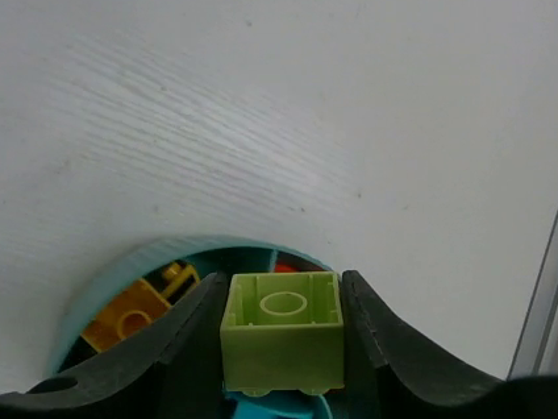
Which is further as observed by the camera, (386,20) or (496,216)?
(496,216)

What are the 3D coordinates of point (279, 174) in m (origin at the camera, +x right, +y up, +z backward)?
(0.001, 0.021, -0.311)

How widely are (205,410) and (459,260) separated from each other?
0.294m

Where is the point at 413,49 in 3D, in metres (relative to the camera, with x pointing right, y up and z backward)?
(0.090, 0.107, -0.344)

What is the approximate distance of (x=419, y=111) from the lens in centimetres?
34.7

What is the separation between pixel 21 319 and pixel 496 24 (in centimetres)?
36.0

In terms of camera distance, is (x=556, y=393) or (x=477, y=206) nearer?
(x=556, y=393)

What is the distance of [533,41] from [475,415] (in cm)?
41.3

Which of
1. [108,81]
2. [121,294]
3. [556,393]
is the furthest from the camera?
[108,81]

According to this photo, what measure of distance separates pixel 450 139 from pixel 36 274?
0.271m

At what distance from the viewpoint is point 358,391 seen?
10.1cm

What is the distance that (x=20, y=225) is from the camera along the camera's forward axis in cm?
26.1

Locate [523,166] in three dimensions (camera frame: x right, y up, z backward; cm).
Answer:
(18.5, 3.2, -38.4)

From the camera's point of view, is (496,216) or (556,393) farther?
(496,216)

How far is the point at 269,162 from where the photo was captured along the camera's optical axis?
1.012 ft

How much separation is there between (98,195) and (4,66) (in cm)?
7.5

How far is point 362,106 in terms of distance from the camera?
33.1 cm

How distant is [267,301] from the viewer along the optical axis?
5.66 inches

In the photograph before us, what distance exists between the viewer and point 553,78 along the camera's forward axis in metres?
0.394

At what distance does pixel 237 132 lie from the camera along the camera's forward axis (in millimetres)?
301

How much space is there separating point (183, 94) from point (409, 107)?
0.493ft

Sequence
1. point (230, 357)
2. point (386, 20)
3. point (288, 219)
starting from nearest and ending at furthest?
point (230, 357) < point (288, 219) < point (386, 20)

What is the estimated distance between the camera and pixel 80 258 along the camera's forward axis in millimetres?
272
